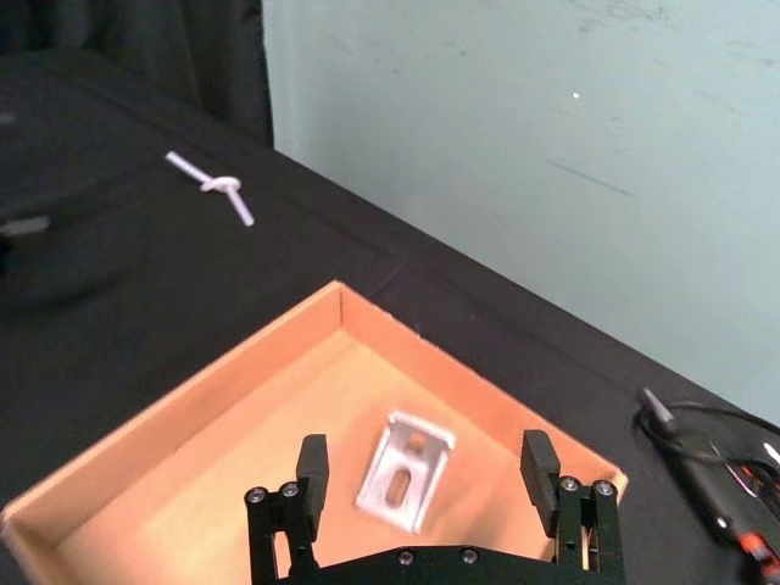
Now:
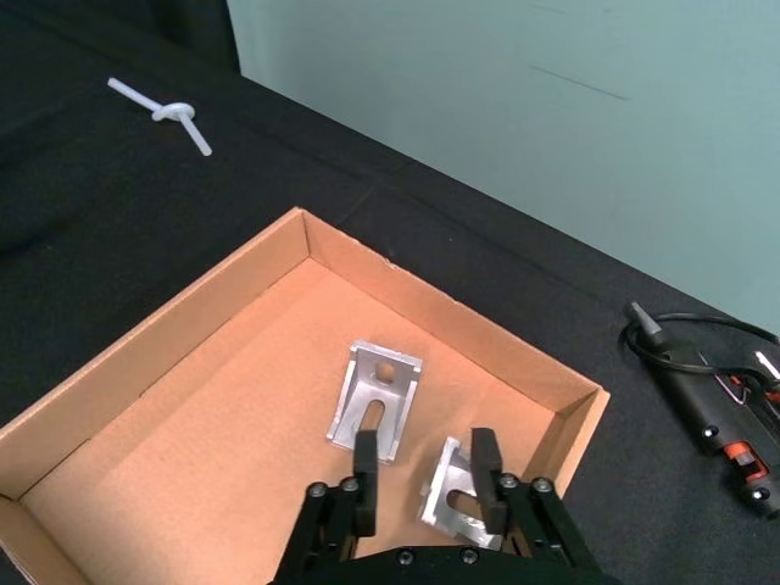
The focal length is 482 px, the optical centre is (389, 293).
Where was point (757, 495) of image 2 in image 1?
out of view
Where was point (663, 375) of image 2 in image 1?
[676, 462]
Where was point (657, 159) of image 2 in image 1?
[662, 250]
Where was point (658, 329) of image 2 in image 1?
[670, 416]
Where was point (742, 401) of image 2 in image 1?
[755, 494]
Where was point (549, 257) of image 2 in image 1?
[564, 341]
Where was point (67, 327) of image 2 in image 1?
[111, 379]
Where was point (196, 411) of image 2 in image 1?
[229, 469]
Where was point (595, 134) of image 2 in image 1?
[603, 224]
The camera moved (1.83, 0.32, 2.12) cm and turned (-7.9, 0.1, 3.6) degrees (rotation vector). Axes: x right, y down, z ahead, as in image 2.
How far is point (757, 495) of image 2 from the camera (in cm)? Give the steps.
Match in image 1: out of view, so can't triangulate
Depth ~ 22.6 cm
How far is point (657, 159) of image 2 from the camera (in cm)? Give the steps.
Match in image 1: (662, 250)
Lens distortion: small
Corrected for the turn = (662, 250) rotated by (7.9, -0.1, -3.6) degrees = (662, 164)
Disparity in x = 662 - 657 = 5 px, too small to triangulate
Depth ~ 56.7 cm
